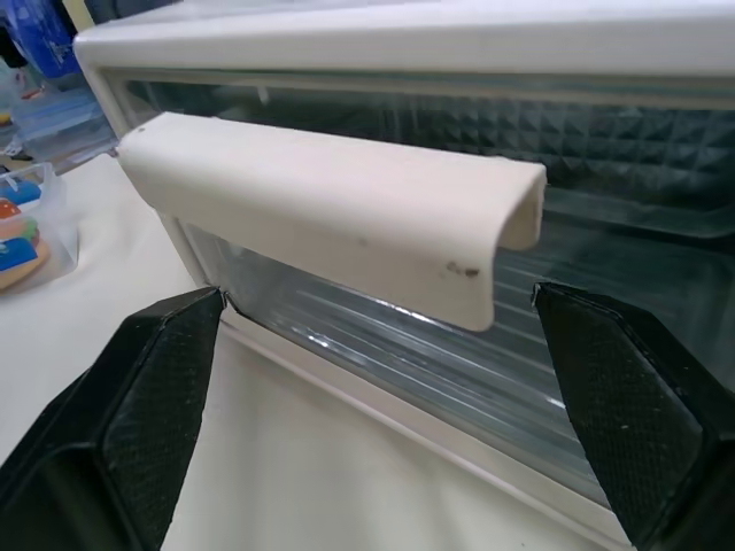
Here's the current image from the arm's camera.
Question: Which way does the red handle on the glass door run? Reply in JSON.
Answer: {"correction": "The handle is white, not red", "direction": "roughly horizontal"}

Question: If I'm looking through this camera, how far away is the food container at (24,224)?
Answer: The camera is separated from the food container at (24,224) by 0.399 m.

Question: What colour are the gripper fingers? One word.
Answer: Black

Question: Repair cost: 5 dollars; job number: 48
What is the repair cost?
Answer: The repair cost is 5 dollars.

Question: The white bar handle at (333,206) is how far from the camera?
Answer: The white bar handle at (333,206) appears at a camera distance of 0.092 m.

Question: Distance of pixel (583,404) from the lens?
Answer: From the viewpoint of this photo, pixel (583,404) is 0.082 m away.

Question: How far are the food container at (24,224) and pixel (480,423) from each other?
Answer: As the crow flies, the food container at (24,224) to pixel (480,423) is 0.420 m.

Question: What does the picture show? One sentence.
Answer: Two black gripper fingers reach towards a white handle on the clear door of a white appliance, with plastic containers on the white surface to the left.

